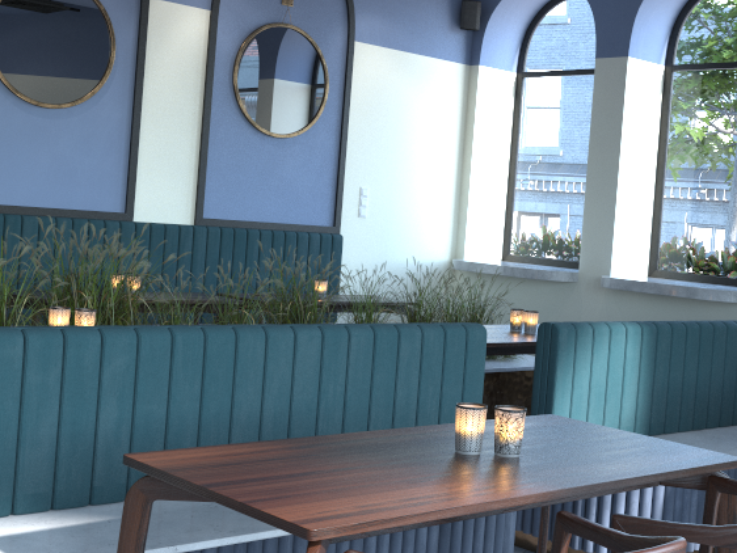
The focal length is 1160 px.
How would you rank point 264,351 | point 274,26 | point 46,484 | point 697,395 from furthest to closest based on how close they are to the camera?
point 274,26, point 697,395, point 264,351, point 46,484

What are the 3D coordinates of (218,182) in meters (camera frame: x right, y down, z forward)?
(-1.08, -0.68, 8.51)

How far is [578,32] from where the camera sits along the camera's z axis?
970 centimetres

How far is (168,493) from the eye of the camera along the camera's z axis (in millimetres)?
2645

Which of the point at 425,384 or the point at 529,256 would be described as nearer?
the point at 425,384

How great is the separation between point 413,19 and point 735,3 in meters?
2.60

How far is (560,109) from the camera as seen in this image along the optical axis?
32.3 ft

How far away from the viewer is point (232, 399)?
3.64 meters

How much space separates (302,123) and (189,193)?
1094 mm

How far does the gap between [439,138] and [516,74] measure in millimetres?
1002

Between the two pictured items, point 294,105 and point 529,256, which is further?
point 529,256

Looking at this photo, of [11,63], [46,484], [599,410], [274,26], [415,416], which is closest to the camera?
[46,484]

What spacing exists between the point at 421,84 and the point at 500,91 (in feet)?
2.76

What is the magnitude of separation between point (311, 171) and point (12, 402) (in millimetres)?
5959

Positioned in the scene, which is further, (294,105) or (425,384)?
(294,105)

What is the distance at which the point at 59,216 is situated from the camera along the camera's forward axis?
7.76 metres

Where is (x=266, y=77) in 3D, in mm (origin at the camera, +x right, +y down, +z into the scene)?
(-748, -1473, 8680)

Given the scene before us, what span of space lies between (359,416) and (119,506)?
90 cm

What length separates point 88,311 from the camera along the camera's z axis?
181 inches

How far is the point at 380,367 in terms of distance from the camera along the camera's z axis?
13.1 feet

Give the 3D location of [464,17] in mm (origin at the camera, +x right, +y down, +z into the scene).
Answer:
(816, -2198, 9770)

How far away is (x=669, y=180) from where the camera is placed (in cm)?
895

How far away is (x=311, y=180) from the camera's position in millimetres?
9037
